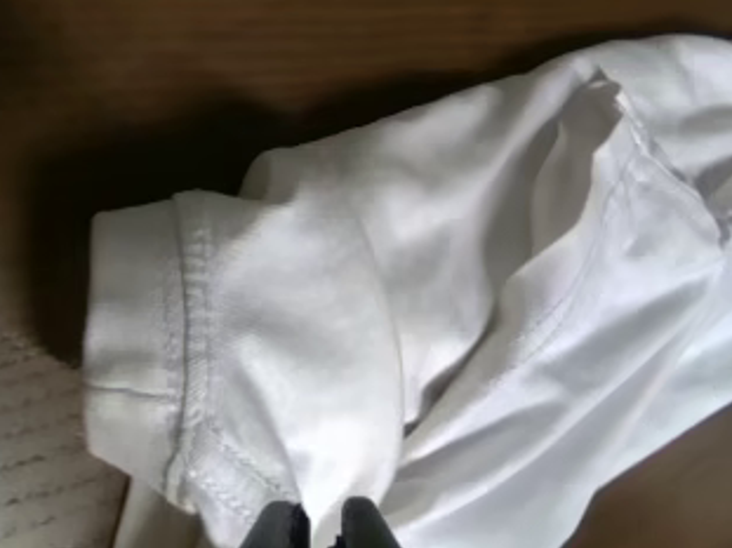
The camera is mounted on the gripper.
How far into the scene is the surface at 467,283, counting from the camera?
It's 0.192 metres away.
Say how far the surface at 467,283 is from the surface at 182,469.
Roughly 0.089 metres in a straight line.
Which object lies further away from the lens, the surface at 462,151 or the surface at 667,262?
Looks like the surface at 667,262.
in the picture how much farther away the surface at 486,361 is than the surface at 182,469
My estimate is 0.063 metres.
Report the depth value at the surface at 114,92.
Estimated at 0.150 metres.
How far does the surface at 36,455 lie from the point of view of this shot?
It's roughly 0.155 metres from the lens.
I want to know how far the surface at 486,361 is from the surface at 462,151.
Roughly 0.053 metres in a straight line.
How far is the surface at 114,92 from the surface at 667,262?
My estimate is 0.177 metres.
